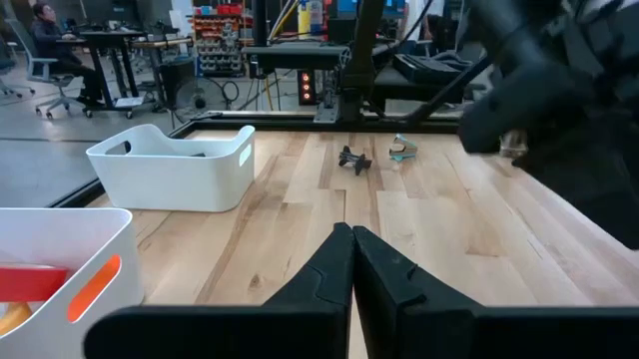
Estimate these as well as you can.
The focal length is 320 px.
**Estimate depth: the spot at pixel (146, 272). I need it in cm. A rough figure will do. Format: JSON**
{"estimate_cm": 34}

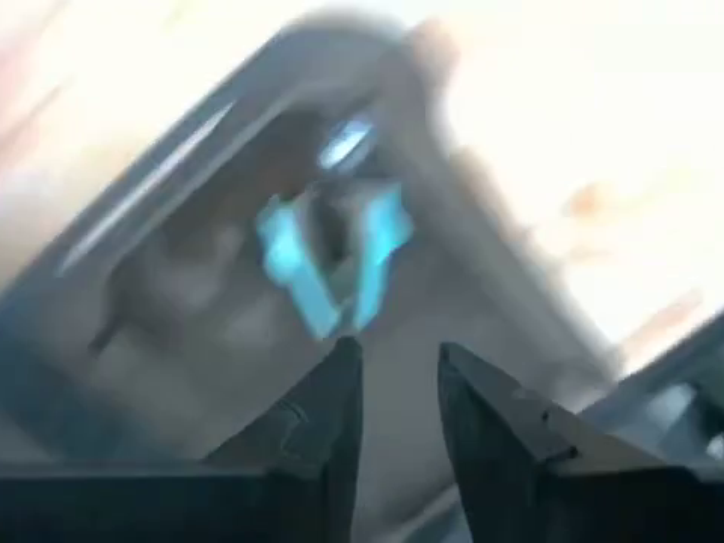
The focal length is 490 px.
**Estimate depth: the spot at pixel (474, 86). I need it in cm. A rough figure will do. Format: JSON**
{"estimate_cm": 21}

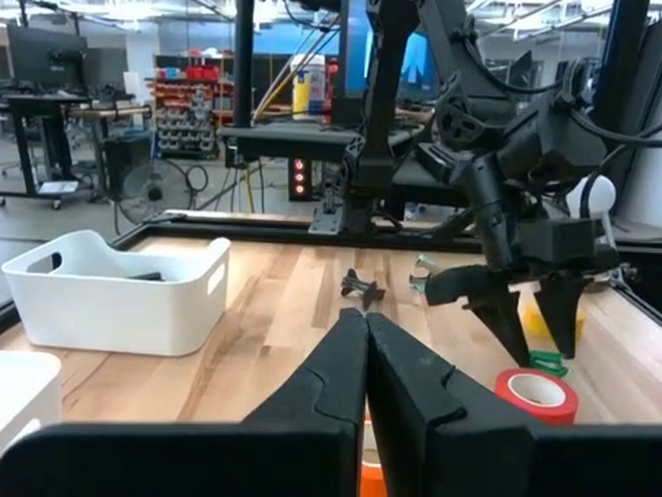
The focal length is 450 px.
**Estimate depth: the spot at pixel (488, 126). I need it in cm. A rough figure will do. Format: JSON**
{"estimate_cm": 41}

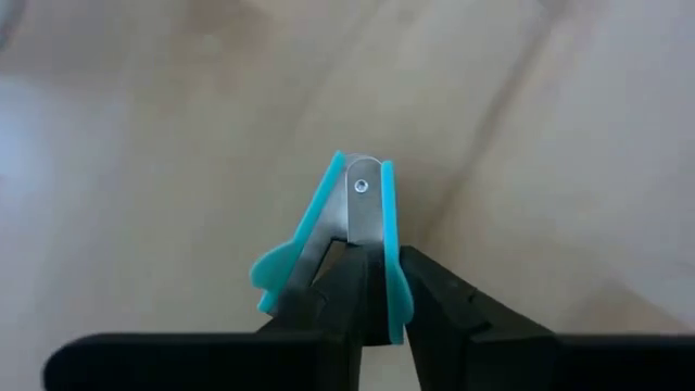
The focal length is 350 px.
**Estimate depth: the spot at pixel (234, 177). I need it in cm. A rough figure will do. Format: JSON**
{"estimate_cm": 14}

